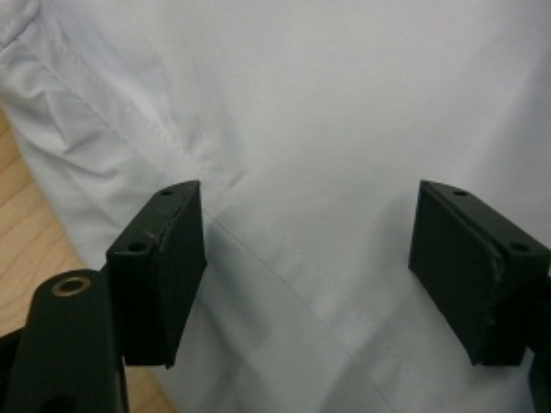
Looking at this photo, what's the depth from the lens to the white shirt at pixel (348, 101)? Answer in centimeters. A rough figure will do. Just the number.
11
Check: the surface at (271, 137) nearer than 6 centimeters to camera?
No
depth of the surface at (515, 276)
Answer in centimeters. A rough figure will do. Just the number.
6
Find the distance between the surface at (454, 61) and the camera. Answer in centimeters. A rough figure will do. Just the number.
12
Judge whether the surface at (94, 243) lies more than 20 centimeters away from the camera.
No
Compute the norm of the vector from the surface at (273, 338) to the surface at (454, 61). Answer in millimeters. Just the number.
99
